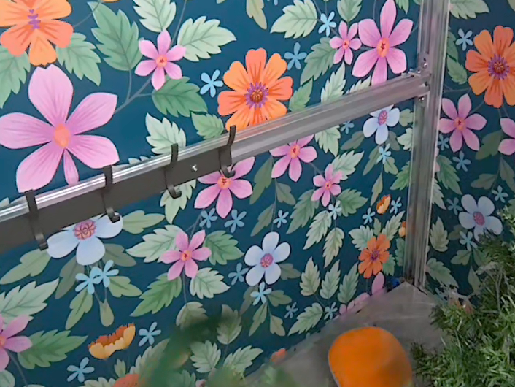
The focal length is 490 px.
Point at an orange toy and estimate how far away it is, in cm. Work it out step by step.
Position in the image: (366, 358)
Opposite edges: (333, 377), (410, 383)
Span in the image = √((410 - 333)² + (383 - 377)²) = 77 px
Physical span ≈ 11.4 cm
Distance from the camera = focal length · physical span / span in the image = 490 · 11.4 / 77 = 72.5 cm
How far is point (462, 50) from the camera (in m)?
0.81
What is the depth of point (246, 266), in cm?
75.4
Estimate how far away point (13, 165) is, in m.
0.51
